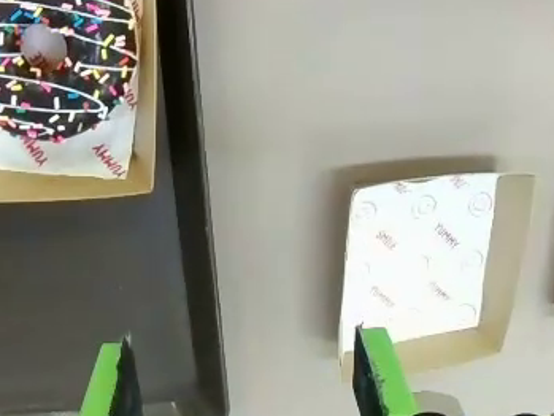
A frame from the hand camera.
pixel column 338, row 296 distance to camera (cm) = 38.6
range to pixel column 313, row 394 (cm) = 41.4
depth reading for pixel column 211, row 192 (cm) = 33.8
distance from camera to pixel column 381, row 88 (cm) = 33.6
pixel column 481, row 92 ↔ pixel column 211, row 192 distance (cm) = 18.4
